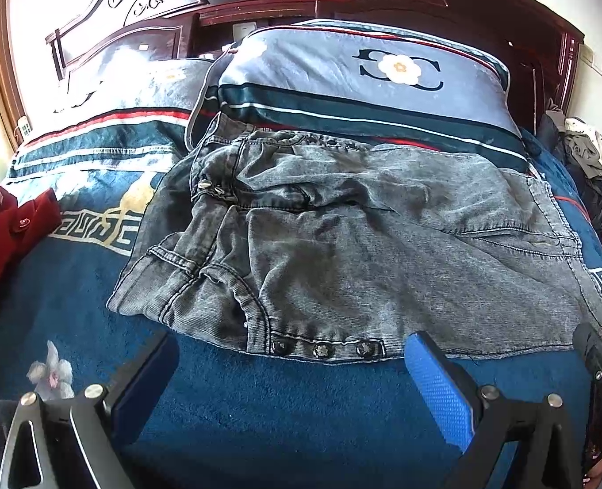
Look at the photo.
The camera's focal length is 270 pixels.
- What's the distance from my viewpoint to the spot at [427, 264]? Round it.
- 26 cm.
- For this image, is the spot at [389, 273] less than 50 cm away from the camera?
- Yes.
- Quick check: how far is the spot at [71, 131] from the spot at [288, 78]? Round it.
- 49 cm.
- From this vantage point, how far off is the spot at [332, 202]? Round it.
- 32 cm.
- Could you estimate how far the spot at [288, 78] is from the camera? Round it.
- 43 cm.
